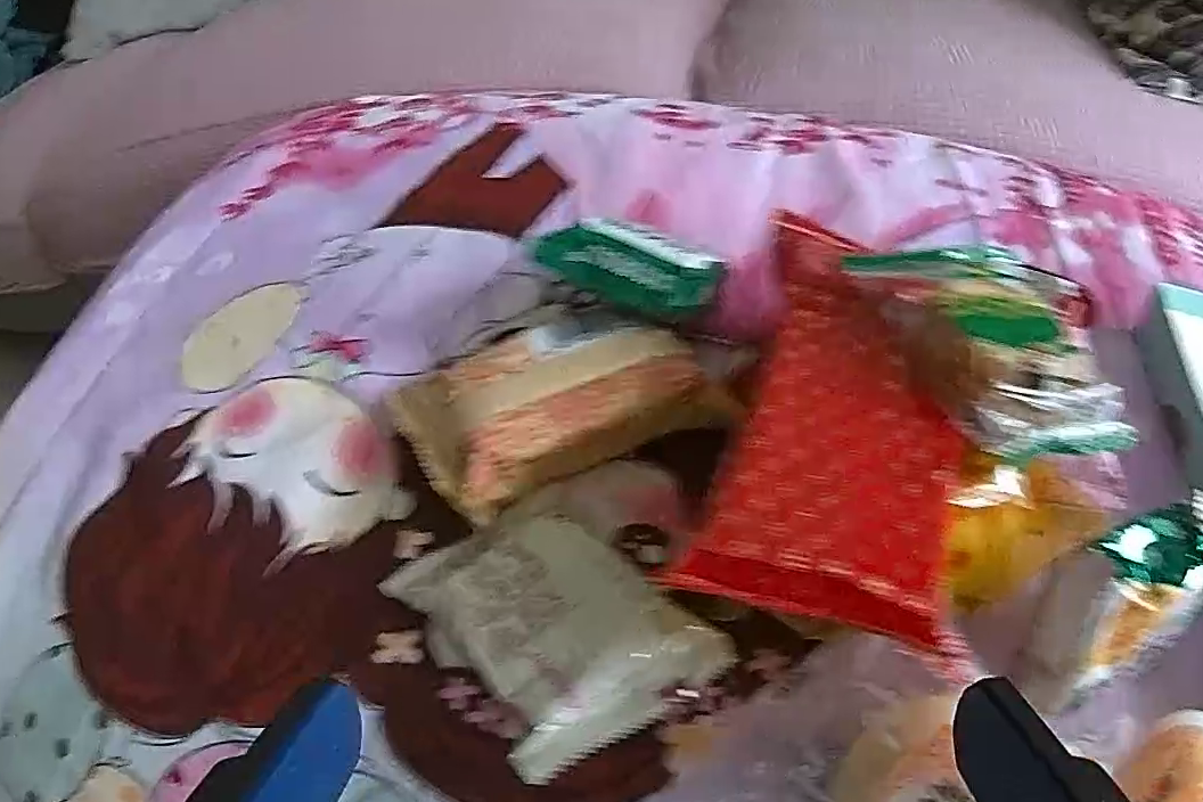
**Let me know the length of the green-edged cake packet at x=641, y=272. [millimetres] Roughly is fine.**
It's 56 millimetres long.

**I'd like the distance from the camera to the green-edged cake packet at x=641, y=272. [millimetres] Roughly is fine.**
Close to 211 millimetres.

